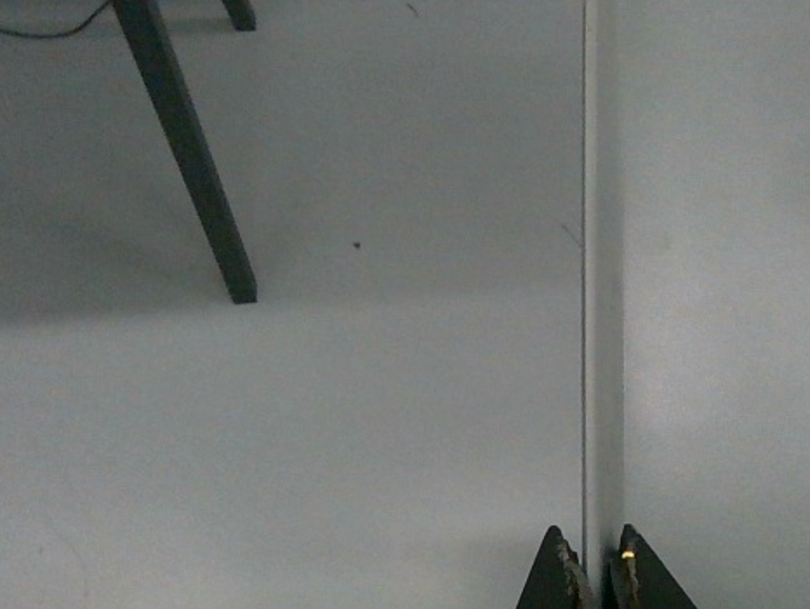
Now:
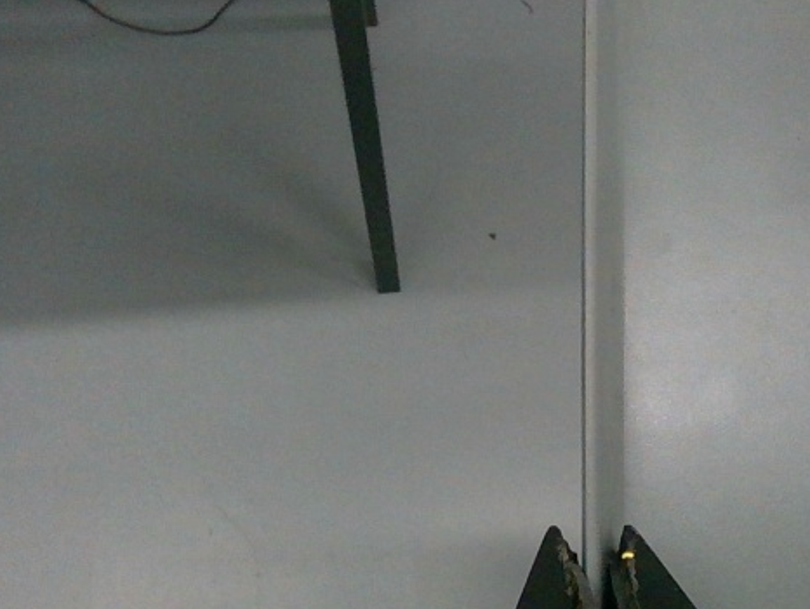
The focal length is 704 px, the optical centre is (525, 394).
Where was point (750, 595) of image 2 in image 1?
moved
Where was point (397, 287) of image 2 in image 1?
[253, 298]
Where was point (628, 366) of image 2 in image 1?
moved
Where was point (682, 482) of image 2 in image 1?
moved
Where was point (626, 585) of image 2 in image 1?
on the gripper
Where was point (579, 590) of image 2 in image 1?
on the gripper
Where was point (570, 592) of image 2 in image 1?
on the gripper
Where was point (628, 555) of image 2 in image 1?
on the gripper
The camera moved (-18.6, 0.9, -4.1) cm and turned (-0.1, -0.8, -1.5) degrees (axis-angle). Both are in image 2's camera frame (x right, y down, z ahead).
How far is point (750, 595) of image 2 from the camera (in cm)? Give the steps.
In image 1: it moved, so can't triangulate
Estimated depth ≈ 10.7 cm
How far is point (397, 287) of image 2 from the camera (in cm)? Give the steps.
In image 1: (253, 298)
Lens distortion: small
Without the rotation = (253, 298) rotated by (0.1, 0.8, 1.5) degrees = (267, 290)
Parallax in x = 267 − 397 = -130 px
Pixels from centre = 267 − 525 = -258 px
Depth = (focal length × move right − pixels from centre × move ahead) ÷ parallax = (704 × (-18.6) − (-258) × (-4.1)) ÷ (-130) = (-13094.4 − 1057.8) ÷ (-130) = -14152.2 ÷ (-130) = 108.9 cm
